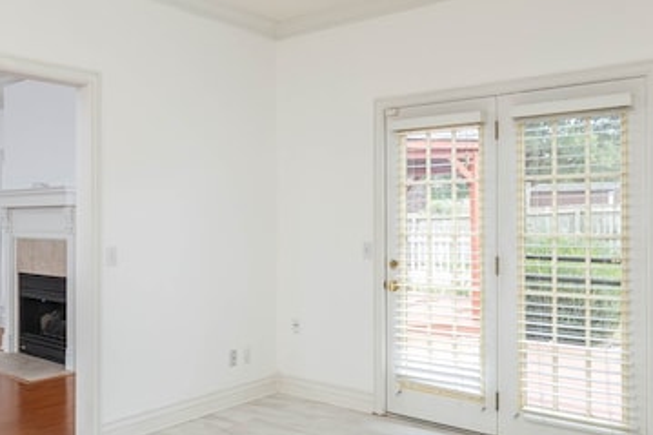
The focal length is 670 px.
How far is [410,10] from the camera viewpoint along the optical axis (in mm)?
4596

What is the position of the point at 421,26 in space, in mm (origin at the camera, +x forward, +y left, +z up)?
(4553, -618, 1278)

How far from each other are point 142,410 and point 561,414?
8.22 feet

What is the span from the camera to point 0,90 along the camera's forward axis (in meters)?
7.39

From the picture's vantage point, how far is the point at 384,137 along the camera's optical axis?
4.69 metres

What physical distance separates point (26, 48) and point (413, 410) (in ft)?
10.9

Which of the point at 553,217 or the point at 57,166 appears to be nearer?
the point at 553,217

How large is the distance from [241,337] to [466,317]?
1.64 m

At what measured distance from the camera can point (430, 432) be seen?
4379 mm

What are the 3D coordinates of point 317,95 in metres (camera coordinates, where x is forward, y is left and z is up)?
(5.04, 0.08, 0.92)

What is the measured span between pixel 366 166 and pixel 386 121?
1.13 feet

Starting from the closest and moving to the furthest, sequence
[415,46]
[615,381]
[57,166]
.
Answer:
[615,381], [415,46], [57,166]

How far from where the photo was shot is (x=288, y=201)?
5.21 m

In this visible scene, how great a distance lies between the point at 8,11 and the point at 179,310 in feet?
7.00

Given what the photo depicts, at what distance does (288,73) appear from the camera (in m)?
5.20

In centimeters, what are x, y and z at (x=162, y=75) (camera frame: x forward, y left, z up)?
(431, 109, 94)

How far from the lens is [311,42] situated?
5.07m

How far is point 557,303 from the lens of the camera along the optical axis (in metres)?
4.01

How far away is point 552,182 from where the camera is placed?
13.2 feet

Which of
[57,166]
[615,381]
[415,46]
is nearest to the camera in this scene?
[615,381]

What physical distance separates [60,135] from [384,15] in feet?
11.5

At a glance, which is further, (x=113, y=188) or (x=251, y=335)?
(x=251, y=335)

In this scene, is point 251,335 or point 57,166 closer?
point 251,335
